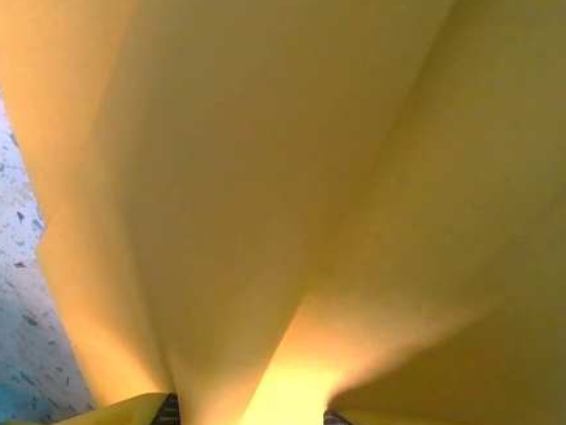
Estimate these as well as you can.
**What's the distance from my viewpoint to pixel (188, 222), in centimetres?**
7.9 cm.

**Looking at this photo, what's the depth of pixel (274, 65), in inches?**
2.4 in.

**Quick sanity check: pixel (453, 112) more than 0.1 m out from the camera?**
No.

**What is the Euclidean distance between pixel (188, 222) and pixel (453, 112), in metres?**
0.042 m.

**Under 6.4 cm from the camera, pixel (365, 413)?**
No.

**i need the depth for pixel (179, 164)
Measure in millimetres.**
74 mm.

